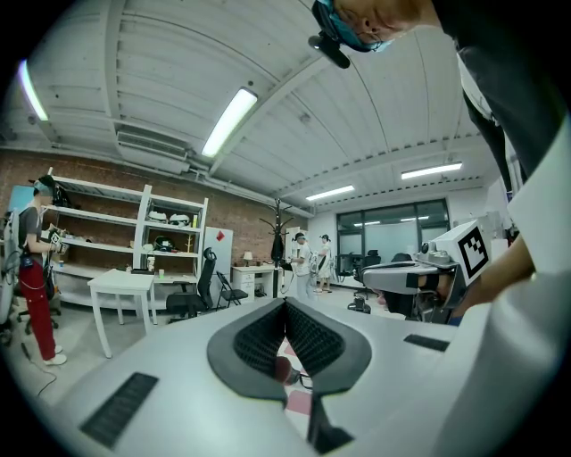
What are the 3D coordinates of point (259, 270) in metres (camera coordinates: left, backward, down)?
(0.579, -2.971, 0.938)

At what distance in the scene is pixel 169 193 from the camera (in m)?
2.23

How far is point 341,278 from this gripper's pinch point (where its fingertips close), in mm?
4861

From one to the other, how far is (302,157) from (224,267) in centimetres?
256.7

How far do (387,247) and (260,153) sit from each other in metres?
4.37

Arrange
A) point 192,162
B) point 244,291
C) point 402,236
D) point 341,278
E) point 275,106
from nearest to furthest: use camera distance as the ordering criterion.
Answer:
point 275,106, point 192,162, point 244,291, point 402,236, point 341,278

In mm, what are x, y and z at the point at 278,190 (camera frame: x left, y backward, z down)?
(169, -3848, -1151)

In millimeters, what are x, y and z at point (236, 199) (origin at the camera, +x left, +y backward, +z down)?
(1228, -3317, -783)

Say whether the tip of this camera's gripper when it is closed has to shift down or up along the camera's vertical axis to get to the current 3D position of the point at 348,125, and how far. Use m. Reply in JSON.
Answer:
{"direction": "up", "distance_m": 1.567}

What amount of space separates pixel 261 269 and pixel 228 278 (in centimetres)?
88.9

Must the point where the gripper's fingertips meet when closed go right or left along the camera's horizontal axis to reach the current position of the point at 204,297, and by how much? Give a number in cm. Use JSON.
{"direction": "left", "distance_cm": 101.7}

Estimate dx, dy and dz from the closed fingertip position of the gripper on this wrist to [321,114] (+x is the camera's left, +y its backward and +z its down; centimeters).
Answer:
(-48.7, -133.7, -159.7)

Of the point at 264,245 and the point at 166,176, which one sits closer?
the point at 166,176

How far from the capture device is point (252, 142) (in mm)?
2014

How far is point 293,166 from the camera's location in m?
2.69

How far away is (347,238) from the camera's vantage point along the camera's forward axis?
177.00 inches

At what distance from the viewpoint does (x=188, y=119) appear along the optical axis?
137.8 cm

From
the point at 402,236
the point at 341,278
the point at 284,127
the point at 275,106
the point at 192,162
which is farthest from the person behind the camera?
the point at 341,278

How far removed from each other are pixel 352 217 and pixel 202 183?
4.63 metres

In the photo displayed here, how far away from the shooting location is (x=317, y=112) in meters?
1.42

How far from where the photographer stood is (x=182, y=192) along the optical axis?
7.909 feet

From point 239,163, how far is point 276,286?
2.48 meters

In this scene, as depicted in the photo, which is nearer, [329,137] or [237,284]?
[329,137]

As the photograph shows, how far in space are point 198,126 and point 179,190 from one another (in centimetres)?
143.4

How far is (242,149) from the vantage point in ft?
7.14

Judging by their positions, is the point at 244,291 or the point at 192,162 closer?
the point at 192,162

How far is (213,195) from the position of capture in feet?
9.51
